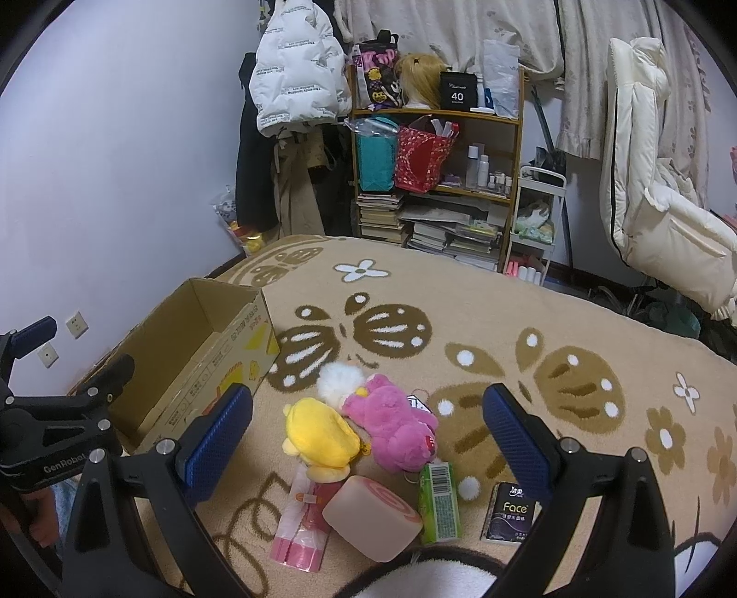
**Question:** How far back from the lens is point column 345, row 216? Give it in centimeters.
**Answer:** Point column 345, row 216 sits 135.6 centimeters from the camera.

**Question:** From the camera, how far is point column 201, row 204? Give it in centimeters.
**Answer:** Point column 201, row 204 sits 111.8 centimeters from the camera.

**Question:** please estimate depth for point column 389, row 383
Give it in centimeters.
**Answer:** The range from the camera to point column 389, row 383 is 30.4 centimeters.

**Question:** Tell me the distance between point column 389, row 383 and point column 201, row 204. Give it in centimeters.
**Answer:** Between point column 389, row 383 and point column 201, row 204, the distance is 128.4 centimeters.

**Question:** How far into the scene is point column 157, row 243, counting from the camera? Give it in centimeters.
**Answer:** Measured from the camera, point column 157, row 243 is 98.5 centimeters away.

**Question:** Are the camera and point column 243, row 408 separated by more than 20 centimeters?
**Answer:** No.

